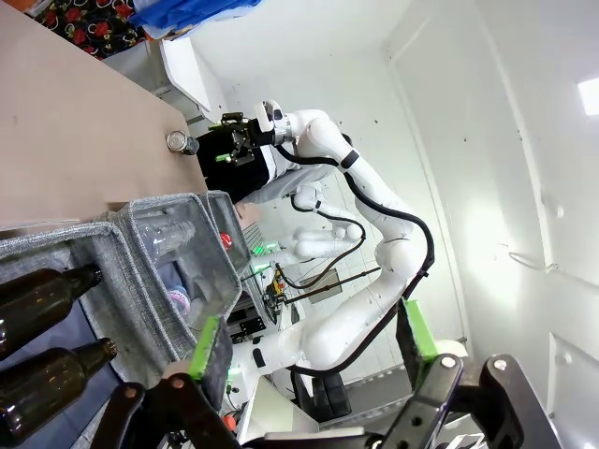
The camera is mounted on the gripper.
Q: Distance, the spot at pixel (577, 119) to the spot at pixel (304, 149)?
Options: 3.35 m | 2.08 m
A: 2.08 m
Q: Tell me which of the spot at pixel (427, 167) and the spot at pixel (577, 119) is more distant from the lens.
Options: the spot at pixel (577, 119) | the spot at pixel (427, 167)
A: the spot at pixel (427, 167)
Q: Range to the spot at pixel (288, 75)?
Options: 8.13 m | 3.75 m | 0.80 m | 1.73 m
A: 3.75 m
Q: Estimate how far from the lens the spot at pixel (419, 165) is.
Options: 7.67 m | 2.06 m | 3.98 m | 14.81 m
A: 3.98 m
Q: Find which of the spot at pixel (290, 360) and the spot at pixel (443, 274) lies farther from the camera.
Options: the spot at pixel (443, 274) | the spot at pixel (290, 360)
A: the spot at pixel (443, 274)
Q: Give an estimate of the distance between the spot at pixel (288, 75) and the spot at pixel (427, 167).
Options: 2.03 m | 1.07 m
A: 2.03 m
